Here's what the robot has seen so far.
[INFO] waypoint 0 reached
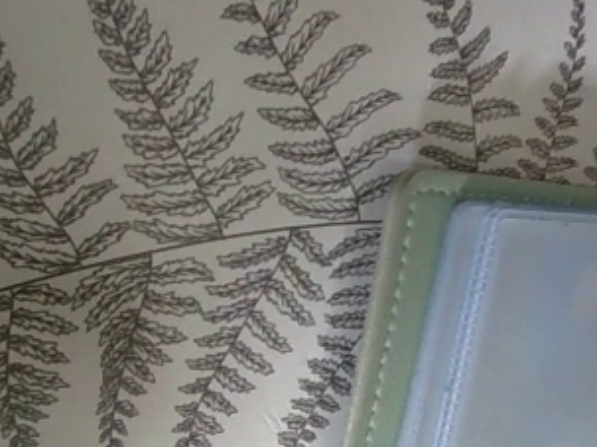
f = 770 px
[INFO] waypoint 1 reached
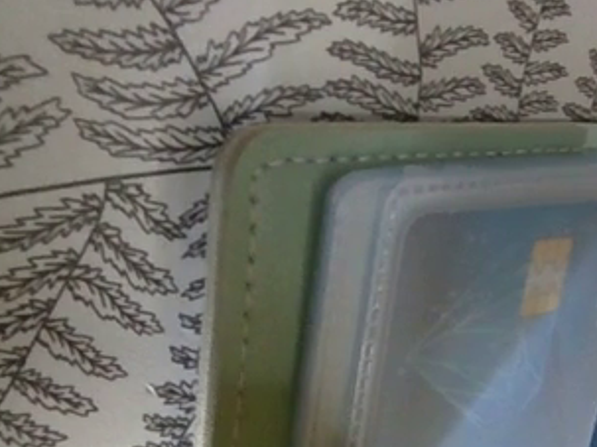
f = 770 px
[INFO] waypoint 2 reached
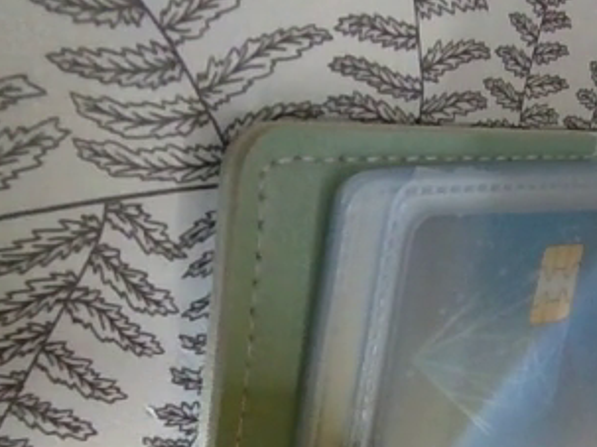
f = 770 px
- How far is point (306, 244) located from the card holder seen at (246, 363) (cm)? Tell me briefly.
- ~1.4 centimetres
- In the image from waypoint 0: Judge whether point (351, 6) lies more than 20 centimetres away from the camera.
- Nope
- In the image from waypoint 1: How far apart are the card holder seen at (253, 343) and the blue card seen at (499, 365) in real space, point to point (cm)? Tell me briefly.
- Somewhere around 3.9 centimetres.
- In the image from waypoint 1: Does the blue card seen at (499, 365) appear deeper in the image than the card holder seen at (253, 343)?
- Yep
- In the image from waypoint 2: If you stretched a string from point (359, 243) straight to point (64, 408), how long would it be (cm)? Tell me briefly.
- About 3.4 centimetres apart.
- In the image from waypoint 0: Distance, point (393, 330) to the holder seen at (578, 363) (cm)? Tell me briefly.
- 4.8 centimetres or so.
